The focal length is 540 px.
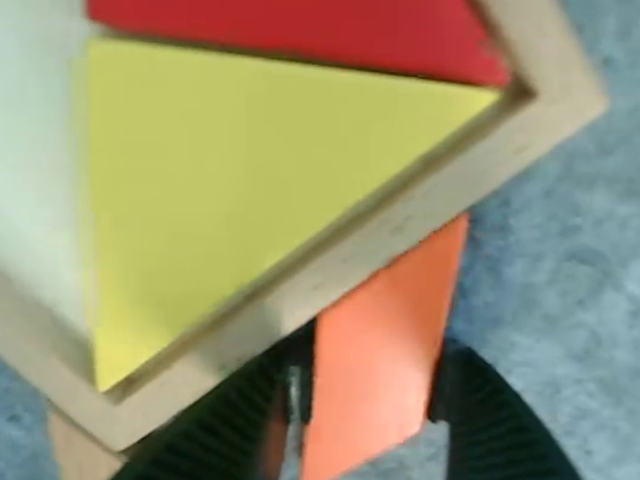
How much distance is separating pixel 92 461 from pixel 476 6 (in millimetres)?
120

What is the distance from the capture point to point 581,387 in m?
0.118

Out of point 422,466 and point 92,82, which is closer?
point 92,82

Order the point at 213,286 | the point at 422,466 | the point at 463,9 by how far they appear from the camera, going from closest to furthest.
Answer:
1. the point at 463,9
2. the point at 213,286
3. the point at 422,466

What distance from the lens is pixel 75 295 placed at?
0.116 meters

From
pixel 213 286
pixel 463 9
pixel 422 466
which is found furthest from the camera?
pixel 422 466

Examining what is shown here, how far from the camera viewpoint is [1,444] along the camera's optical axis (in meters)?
0.134

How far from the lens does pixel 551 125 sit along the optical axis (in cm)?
9.2

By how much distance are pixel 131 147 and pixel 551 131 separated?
0.243ft

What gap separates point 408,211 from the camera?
100mm

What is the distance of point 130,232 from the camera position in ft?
0.347

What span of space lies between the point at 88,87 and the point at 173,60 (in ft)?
0.053

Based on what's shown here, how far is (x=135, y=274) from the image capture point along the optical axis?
109mm

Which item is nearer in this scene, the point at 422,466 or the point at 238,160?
the point at 238,160

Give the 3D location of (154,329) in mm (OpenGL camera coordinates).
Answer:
(-33, -18, -113)

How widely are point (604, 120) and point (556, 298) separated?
0.037 metres

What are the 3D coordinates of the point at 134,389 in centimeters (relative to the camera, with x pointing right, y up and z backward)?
(-3.9, -3.2, -11.8)

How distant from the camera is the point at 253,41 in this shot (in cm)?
9.1

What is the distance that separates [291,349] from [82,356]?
4.4cm

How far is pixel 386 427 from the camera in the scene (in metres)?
0.116

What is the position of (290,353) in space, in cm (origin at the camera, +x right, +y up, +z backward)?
(-0.6, -2.4, -11.3)

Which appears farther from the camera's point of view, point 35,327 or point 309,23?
point 35,327
